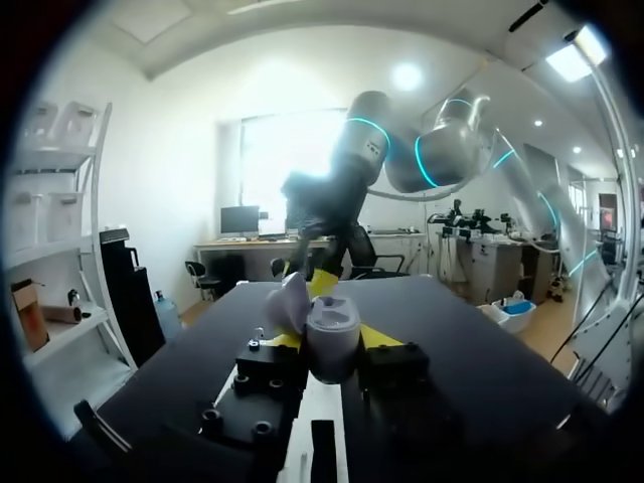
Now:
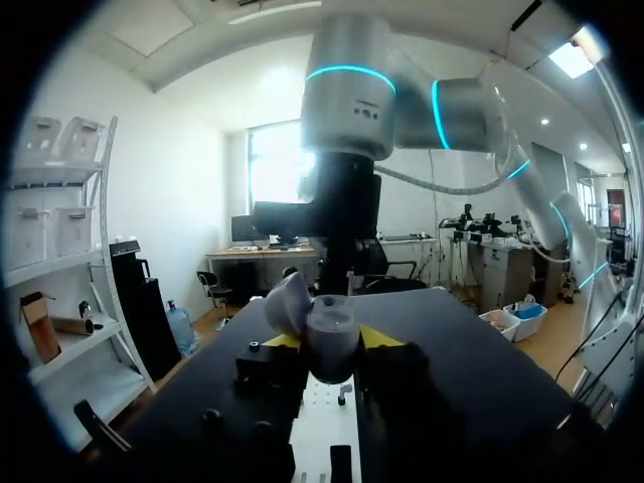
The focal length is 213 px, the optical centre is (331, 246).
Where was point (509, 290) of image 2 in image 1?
[498, 286]
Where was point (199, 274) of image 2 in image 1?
[187, 264]
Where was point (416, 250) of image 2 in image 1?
[404, 244]
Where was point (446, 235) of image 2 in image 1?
[435, 231]
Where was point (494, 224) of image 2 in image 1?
[483, 221]
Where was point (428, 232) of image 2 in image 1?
[416, 227]
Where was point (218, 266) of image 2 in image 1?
[207, 256]
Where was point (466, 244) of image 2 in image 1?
[455, 239]
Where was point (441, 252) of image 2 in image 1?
[429, 247]
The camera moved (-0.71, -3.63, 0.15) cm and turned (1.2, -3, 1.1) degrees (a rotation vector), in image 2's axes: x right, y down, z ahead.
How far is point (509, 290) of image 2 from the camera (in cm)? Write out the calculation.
In image 1: (498, 286)
Lens distortion: too large to triangulate
Depth by eye ≈ 122.7 cm
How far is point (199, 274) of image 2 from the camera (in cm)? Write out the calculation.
In image 1: (187, 264)
Lens distortion: too large to triangulate
Depth by eye ≈ 167.3 cm
